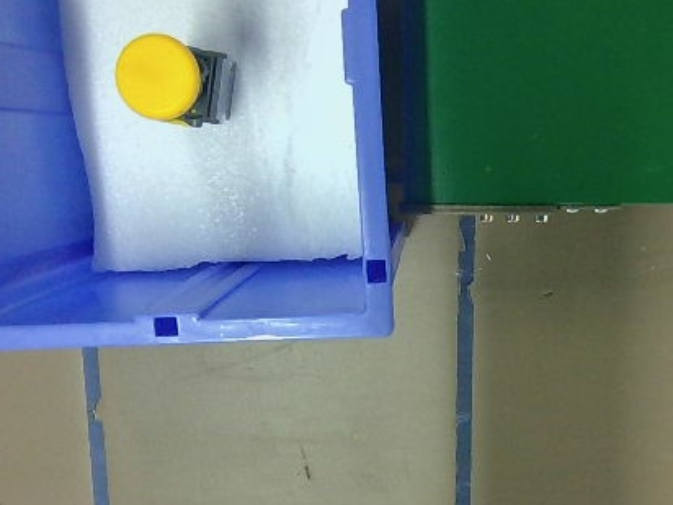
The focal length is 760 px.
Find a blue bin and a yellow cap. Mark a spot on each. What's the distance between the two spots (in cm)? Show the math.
Blue bin: pixel (4, 177), depth ≈ 36.9 cm
Yellow cap: pixel (157, 71), depth ≈ 34.4 cm
Offset across the image ≈ 9.5 cm
Depth offset = 36.9 - 34.4 = 2.5 cm
Distance = sqrt(offset across the image^2 + depth offset^2) = sqrt(9.5^2 + 2.5^2) = 9.8 cm
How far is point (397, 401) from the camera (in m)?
0.488
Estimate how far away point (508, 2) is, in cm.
37.2
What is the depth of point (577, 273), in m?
0.470
